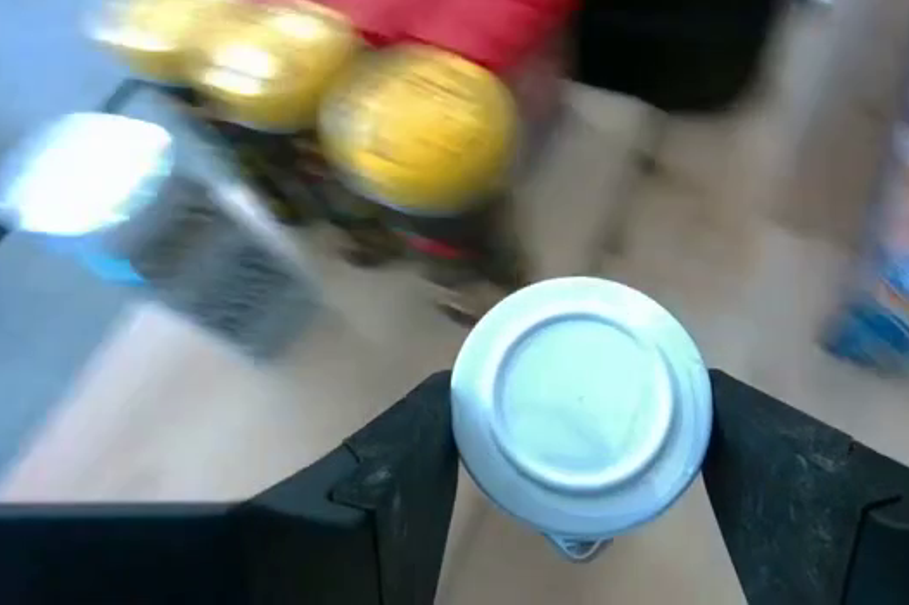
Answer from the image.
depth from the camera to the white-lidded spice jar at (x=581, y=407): 9.6 centimetres
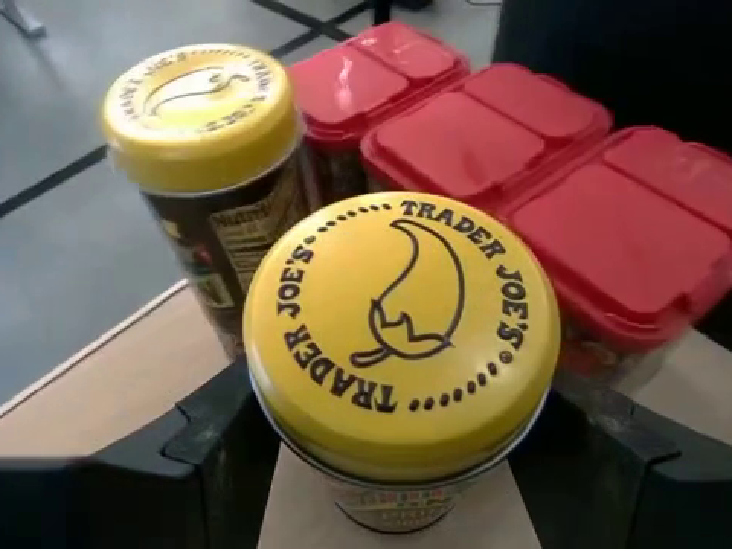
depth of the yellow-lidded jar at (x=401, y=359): 7.0 centimetres
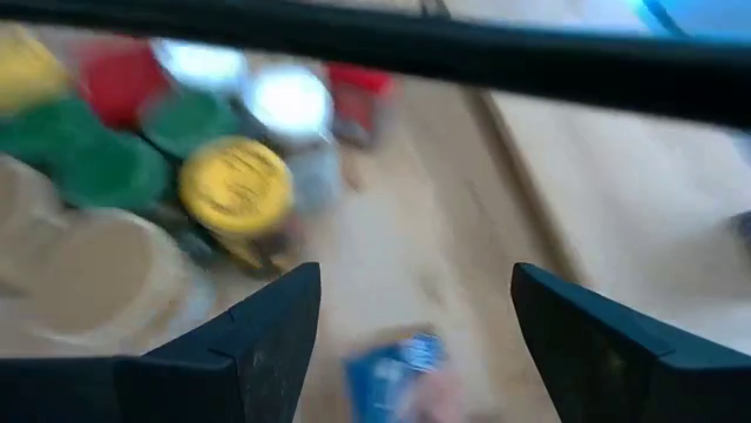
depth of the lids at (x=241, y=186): 18.8 centimetres
